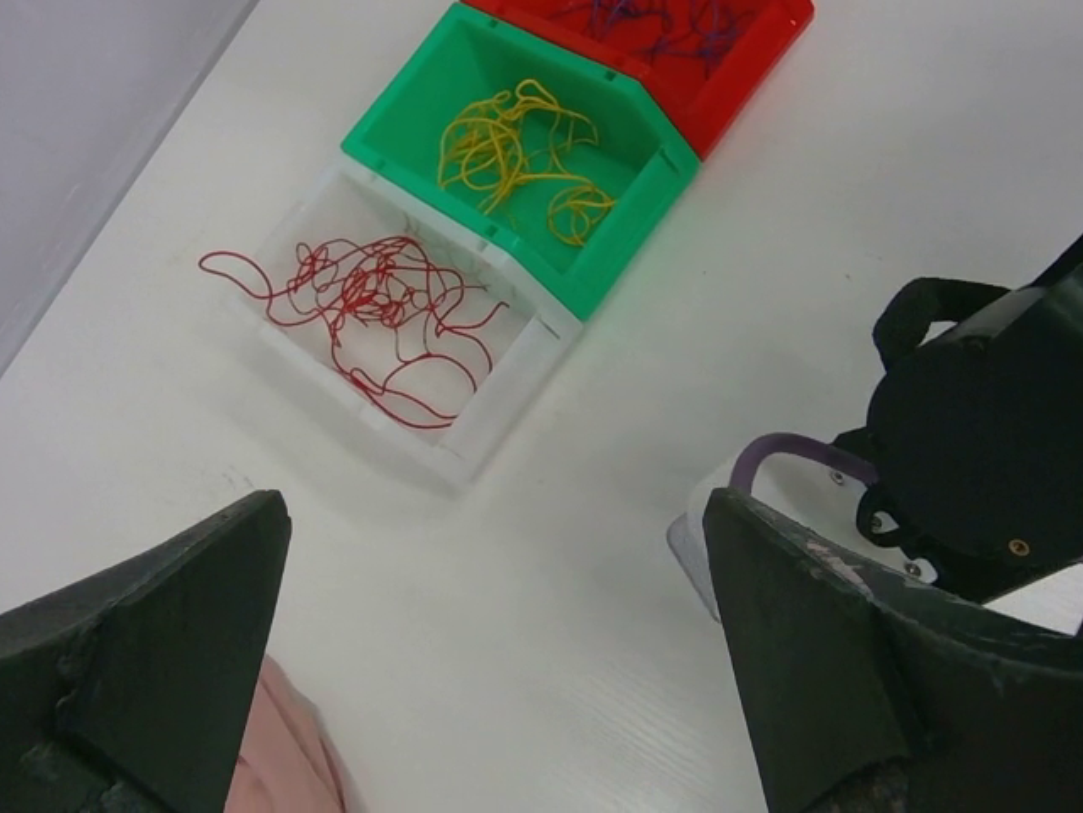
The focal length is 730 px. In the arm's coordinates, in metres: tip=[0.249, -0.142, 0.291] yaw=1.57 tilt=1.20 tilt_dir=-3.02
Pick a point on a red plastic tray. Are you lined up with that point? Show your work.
Red plastic tray: pixel (699, 94)
Where the gripper would land if lowered straight down: (655, 582)
Gap right in the image ≈ 0.052 m
Gap up in the image ≈ 0.277 m
Image right, in the arm's axes = (cos(yaw), sin(yaw)) = (cos(1.57), sin(1.57)) = (0.001, 1.000)
Image up, in the arm's axes = (-sin(yaw), cos(yaw)) = (-1.000, 0.001)
Move = gap right · image right + gap up · image up = 0.052 · (0.001, 1.000) + 0.277 · (-1.000, 0.001) = (-0.277, 0.052) m
Goal = tip + move = (0.249, -0.142) + (-0.277, 0.052) = (-0.028, -0.090) m
Length of the move = √((-0.277)² + 0.052²) = 0.282 m
Lined up (within 0.02 m)? 0.282 ≥ 0.02, so no
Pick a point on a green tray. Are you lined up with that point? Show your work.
Green tray: pixel (479, 55)
Where the gripper would land if lowered straight down: (655, 582)
Gap right in the image ≈ -0.080 m
Gap up in the image ≈ 0.328 m
Image right, in the arm's axes = (cos(yaw), sin(yaw)) = (cos(1.57), sin(1.57)) = (0.001, 1.000)
Image up, in the arm's axes = (-sin(yaw), cos(yaw)) = (-1.000, 0.001)
Move = gap right · image right + gap up · image up = -0.080 · (0.001, 1.000) + 0.328 · (-1.000, 0.001) = (-0.328, -0.080) m
Goal = tip + move = (0.249, -0.142) + (-0.328, -0.080) = (-0.079, -0.222) m
Length of the move = √((-0.328)² + (-0.080)²) = 0.338 m
Lined up (within 0.02 m)? 0.338 ≥ 0.02, so no
